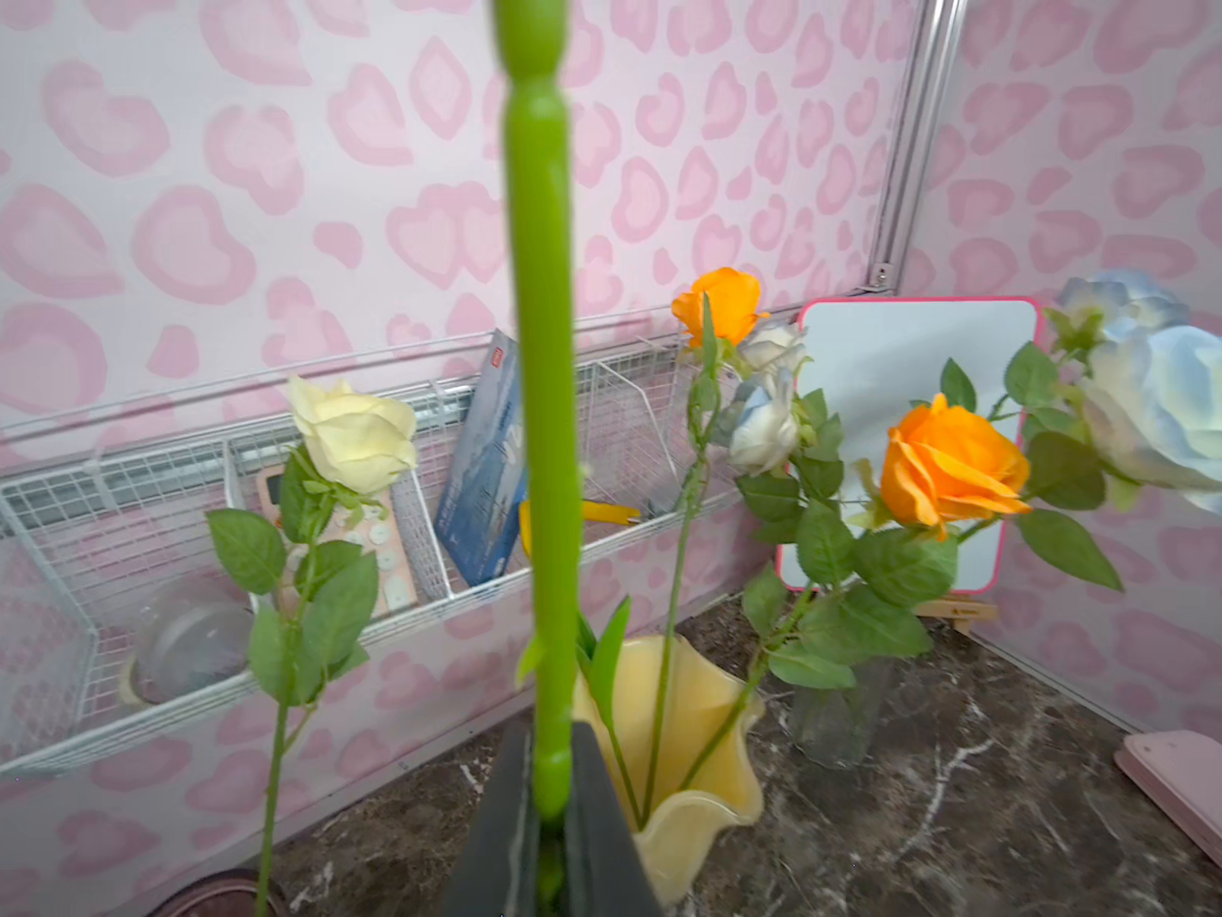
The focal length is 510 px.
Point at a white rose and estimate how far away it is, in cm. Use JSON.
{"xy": [354, 428], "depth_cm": 26.9}
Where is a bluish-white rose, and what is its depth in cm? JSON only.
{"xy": [757, 428], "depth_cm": 35.2}
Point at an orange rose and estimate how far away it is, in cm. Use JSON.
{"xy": [955, 472], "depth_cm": 23.7}
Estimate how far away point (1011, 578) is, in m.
0.69
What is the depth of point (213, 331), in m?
0.37
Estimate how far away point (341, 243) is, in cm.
38.8
